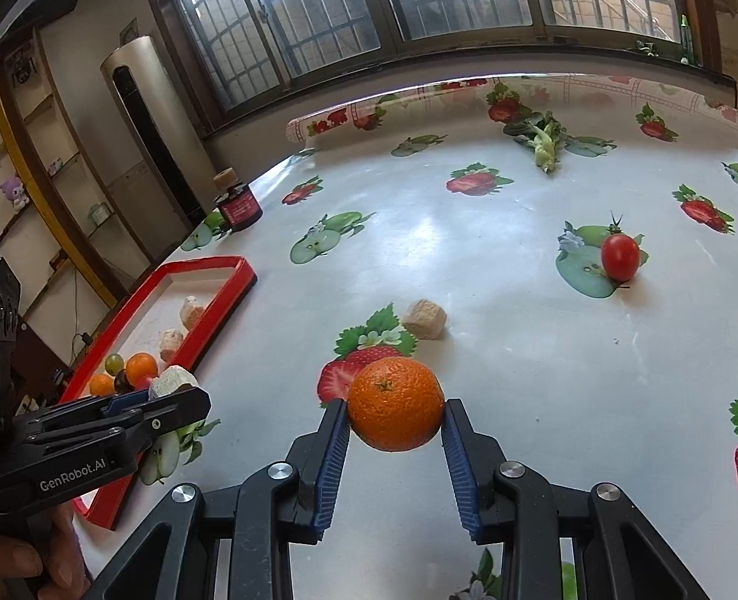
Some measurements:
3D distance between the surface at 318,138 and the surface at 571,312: 605 mm
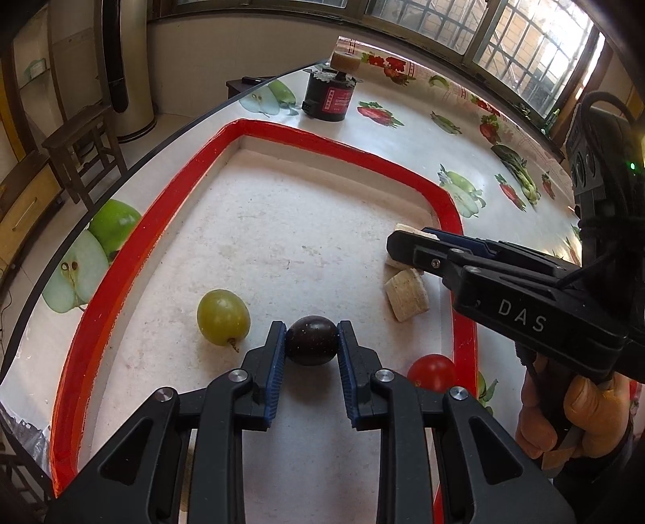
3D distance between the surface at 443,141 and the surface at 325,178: 278 mm
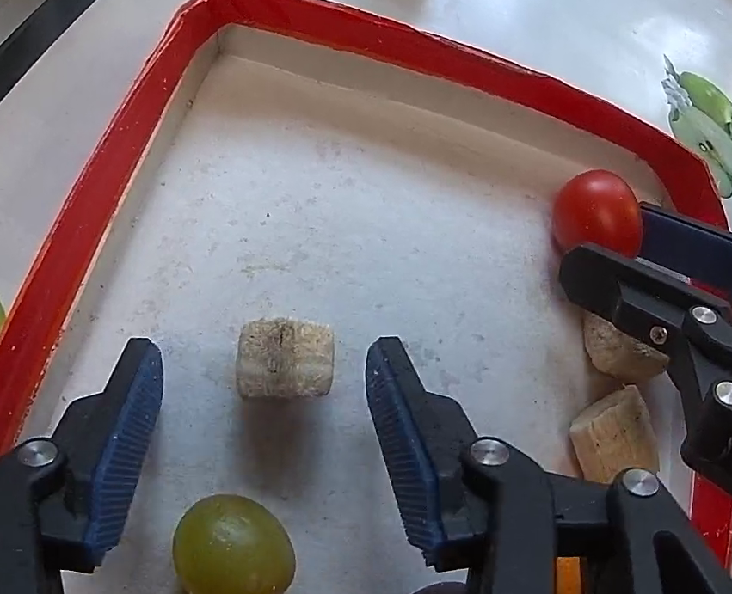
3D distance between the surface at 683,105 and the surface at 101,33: 281 mm
